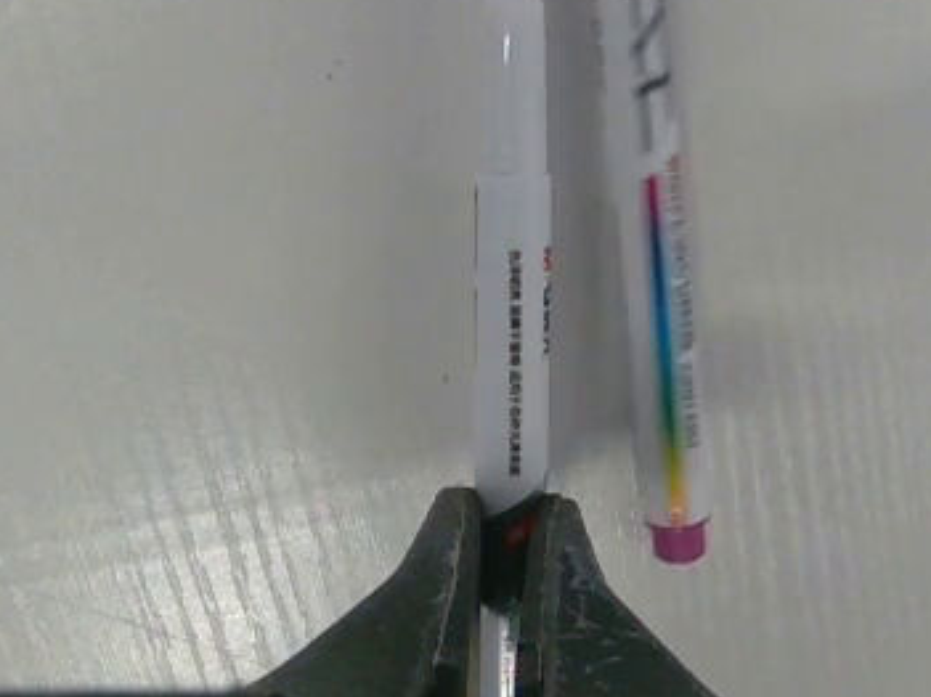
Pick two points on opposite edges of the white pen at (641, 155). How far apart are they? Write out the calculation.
Actual span: about 1.1 cm
Edges: (605, 159), (681, 151)
Apparent span = sqrt((681 - 605)^2 + (159 - 151)^2) = 76 px
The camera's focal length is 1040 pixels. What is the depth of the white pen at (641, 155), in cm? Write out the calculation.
Distance from the camera = focal length * actual span / apparent span = 1040 * 1.1 / 76 = 15.1 cm
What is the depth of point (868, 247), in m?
0.16
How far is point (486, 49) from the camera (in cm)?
13.4
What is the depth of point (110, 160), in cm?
14.6
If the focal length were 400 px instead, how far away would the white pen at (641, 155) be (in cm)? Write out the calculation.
Distance from the camera = focal length * actual span / apparent span = 400 * 1.1 / 76 = 5.8 cm
